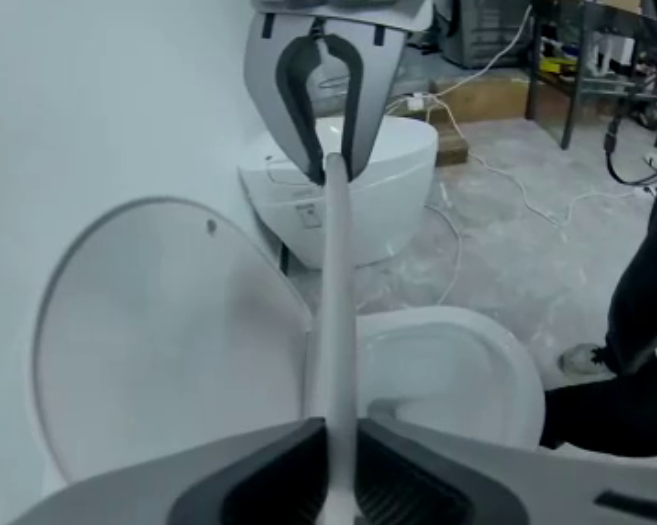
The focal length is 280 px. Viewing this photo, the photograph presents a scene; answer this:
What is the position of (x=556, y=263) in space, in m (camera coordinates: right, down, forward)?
(0.865, -0.013, 0.871)

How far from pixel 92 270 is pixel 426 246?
3.567 ft

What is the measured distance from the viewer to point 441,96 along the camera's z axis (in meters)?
1.52

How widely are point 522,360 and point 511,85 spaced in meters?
1.82

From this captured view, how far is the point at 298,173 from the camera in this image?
79.1 centimetres

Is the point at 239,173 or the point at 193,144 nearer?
the point at 193,144

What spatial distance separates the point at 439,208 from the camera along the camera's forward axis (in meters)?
1.20

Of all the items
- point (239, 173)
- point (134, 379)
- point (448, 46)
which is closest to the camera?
point (134, 379)

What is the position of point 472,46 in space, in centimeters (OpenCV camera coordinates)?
(90.2, -141.1, 143.3)

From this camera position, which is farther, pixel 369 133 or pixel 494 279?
pixel 494 279

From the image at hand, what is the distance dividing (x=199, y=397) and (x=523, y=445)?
47.7 centimetres

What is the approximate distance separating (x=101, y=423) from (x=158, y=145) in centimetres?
58.6

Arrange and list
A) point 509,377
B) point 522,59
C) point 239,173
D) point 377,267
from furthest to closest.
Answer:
point 522,59
point 377,267
point 239,173
point 509,377

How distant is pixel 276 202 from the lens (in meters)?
0.88

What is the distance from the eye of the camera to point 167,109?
583mm

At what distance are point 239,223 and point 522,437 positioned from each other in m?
0.90

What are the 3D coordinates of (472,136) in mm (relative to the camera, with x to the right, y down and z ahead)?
(856, -774, 1496)

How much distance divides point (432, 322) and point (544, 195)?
3.544 ft

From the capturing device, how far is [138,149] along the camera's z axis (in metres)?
0.49

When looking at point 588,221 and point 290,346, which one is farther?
point 588,221

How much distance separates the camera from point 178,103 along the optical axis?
2.057ft

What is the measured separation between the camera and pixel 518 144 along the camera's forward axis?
4.450ft

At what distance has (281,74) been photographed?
0.16 m
